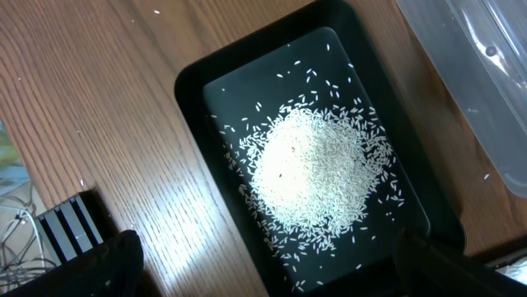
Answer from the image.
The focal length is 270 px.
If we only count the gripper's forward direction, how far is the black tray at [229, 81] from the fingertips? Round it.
~22 cm
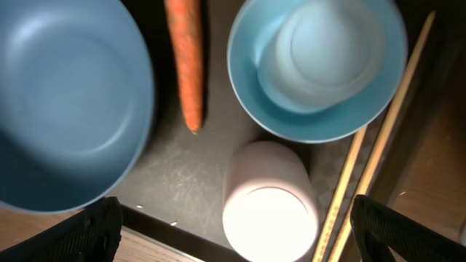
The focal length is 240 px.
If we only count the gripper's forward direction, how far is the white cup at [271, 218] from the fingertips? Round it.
~3 cm
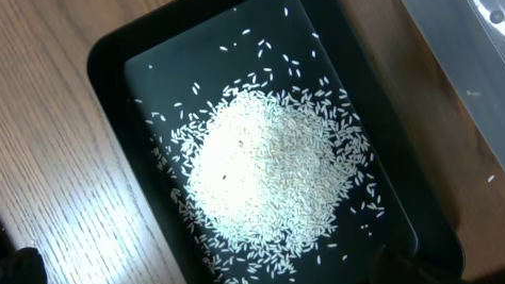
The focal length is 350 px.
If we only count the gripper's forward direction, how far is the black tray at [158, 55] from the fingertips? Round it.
~22 cm
